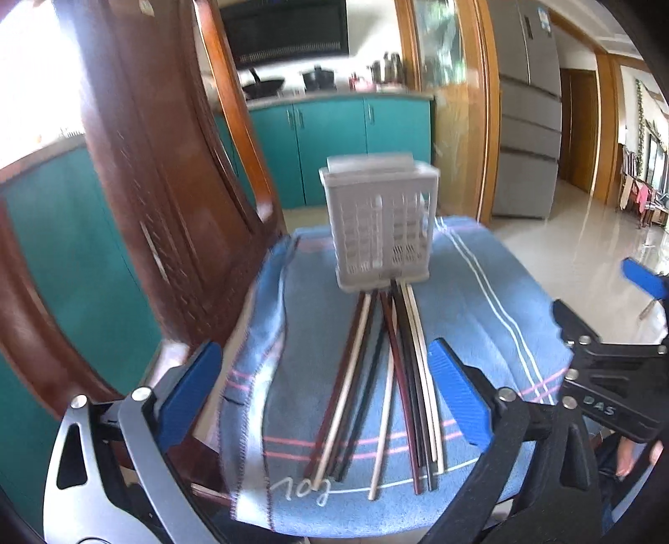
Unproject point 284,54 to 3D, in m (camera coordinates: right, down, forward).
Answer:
(-0.300, -1.525, 1.302)

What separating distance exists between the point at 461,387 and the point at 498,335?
27.4cm

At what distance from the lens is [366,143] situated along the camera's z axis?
1354 millimetres

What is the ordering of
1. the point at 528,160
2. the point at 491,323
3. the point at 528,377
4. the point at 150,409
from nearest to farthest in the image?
the point at 150,409 < the point at 528,377 < the point at 491,323 < the point at 528,160

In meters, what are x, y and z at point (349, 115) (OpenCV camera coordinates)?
(0.127, -0.885, 1.263)

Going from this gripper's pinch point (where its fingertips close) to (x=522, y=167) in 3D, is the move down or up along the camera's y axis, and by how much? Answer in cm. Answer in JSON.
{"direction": "up", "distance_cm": 65.5}

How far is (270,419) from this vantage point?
0.235m

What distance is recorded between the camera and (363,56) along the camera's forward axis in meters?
1.286

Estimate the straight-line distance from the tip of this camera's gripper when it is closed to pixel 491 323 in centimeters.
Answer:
29.3

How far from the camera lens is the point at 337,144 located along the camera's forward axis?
4.524ft

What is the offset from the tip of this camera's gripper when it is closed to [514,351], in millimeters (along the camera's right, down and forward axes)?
(239, 68, 118)

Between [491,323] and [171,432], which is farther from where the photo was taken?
[491,323]

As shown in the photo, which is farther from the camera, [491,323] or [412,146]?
[412,146]

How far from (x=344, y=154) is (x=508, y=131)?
39.76 inches

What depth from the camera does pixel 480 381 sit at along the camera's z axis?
0.074m

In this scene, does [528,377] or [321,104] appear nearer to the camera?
[528,377]

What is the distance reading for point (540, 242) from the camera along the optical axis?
1.141 m

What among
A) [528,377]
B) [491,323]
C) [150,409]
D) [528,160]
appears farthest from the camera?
[528,160]

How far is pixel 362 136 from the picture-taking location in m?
1.332

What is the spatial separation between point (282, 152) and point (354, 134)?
446 millimetres

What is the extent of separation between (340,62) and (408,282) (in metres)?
1.728

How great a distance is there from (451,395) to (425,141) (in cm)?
154.4

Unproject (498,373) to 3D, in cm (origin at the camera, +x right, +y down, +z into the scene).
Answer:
(20.1, 12.0, 23.2)

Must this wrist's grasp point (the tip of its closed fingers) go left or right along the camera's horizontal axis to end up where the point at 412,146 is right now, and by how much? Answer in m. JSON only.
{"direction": "right", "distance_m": 0.502}

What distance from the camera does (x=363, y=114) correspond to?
4.092 feet

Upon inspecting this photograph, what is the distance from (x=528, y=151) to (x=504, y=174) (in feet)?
0.779

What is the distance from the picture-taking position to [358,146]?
1.371m
